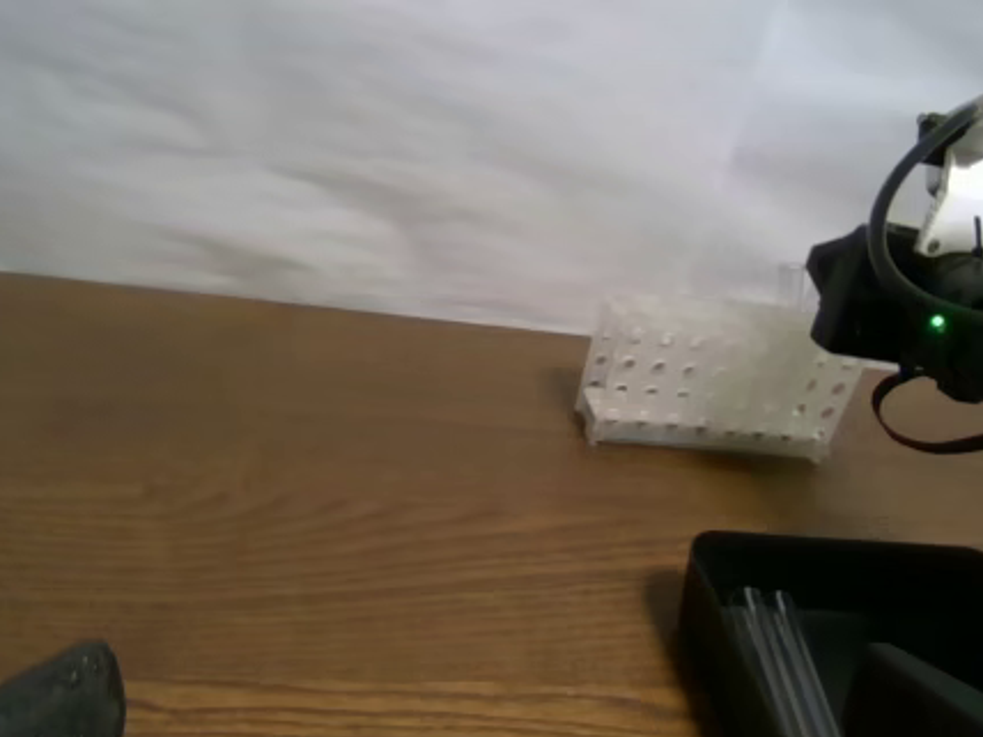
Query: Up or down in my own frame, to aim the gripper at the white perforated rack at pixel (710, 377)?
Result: Down
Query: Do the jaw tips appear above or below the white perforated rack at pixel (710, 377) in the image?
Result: Below
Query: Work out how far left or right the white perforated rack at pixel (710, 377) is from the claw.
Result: Right by 0.129 meters
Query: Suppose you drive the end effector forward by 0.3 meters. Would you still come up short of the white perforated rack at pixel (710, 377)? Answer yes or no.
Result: Yes
